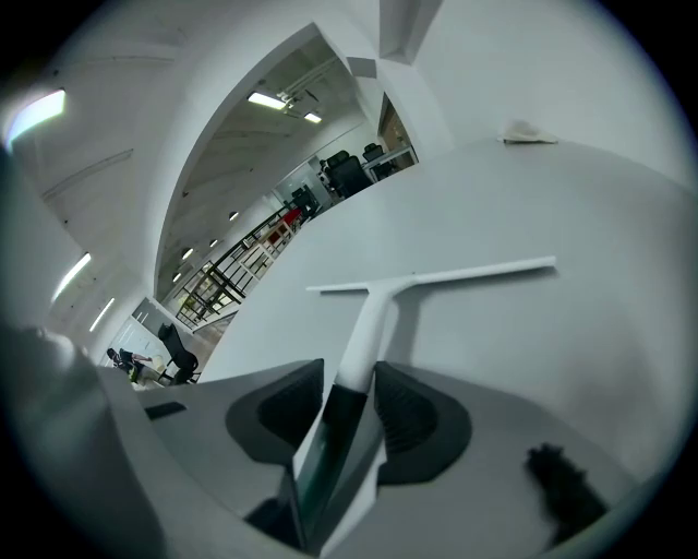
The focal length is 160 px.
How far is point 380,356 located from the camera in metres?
0.11

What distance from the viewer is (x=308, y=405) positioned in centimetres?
7.8

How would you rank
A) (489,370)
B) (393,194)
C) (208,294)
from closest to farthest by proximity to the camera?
(489,370), (393,194), (208,294)

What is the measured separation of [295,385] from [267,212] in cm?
591.0

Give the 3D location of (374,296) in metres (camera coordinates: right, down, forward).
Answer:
(0.017, 0.011, 0.120)

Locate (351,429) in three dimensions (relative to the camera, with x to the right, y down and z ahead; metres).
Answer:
(0.000, 0.082, 0.073)

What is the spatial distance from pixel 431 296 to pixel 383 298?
42 millimetres

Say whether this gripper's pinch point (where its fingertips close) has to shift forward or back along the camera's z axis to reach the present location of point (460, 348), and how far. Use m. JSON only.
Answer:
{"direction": "back", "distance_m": 0.020}

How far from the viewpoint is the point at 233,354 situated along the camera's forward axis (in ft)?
0.81

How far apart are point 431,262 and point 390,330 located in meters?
0.08

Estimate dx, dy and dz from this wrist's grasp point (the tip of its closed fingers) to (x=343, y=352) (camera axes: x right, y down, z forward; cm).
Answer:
(0.0, 0.8, 2.8)

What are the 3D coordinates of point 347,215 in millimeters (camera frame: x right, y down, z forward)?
(-12, -197, 474)

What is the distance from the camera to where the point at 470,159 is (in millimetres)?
313

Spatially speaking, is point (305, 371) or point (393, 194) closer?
point (305, 371)

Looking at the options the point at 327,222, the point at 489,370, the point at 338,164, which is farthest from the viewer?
the point at 338,164

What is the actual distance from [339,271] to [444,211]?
0.579 feet

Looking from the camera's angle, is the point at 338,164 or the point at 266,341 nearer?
the point at 266,341

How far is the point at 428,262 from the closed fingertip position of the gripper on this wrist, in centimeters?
12.1

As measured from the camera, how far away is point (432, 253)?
0.16m

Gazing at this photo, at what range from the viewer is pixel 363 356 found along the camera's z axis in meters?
0.10

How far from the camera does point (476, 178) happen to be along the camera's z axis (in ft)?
0.75

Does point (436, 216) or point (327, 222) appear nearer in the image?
point (436, 216)

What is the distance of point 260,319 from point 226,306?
445.3cm

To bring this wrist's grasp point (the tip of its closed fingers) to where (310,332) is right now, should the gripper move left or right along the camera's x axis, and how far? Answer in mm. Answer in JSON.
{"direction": "left", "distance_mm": 39}

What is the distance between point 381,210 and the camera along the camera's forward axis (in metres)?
0.35

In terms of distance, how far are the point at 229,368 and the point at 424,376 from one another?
0.29 metres

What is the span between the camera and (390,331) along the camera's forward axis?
0.12 metres
